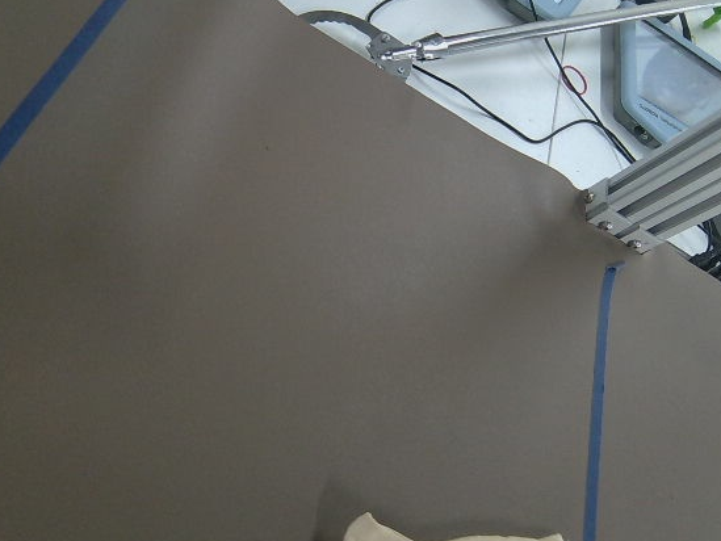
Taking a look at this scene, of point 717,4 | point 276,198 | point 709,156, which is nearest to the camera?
point 276,198

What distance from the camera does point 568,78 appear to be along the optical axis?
75.7cm

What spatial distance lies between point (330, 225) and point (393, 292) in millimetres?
58

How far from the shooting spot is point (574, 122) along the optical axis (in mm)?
728

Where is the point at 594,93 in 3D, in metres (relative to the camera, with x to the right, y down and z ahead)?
(0.296, -0.224, 0.772)

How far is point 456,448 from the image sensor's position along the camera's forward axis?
0.36 meters

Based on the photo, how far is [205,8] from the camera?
40.0cm

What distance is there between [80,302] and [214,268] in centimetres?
7.0

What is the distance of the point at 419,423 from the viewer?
1.172 feet

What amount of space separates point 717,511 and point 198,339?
0.39m

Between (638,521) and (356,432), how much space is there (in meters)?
0.21

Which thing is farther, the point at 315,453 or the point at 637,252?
the point at 637,252

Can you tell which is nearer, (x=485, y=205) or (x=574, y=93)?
(x=485, y=205)

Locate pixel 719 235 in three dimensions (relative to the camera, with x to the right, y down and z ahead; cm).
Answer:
(44.0, -4.3, 74.6)

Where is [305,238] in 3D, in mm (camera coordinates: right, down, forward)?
(-33, -19, 370)

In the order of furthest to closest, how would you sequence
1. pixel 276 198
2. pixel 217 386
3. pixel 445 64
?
1. pixel 445 64
2. pixel 276 198
3. pixel 217 386

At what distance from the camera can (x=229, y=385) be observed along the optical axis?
31.5 cm

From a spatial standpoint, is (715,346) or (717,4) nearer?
(715,346)

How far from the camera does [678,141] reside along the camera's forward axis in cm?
42.8

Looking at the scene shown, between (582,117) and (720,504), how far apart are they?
46.4cm

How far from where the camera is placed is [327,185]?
0.39 metres

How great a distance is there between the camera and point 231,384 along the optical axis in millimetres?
316

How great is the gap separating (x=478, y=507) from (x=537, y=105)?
0.50m
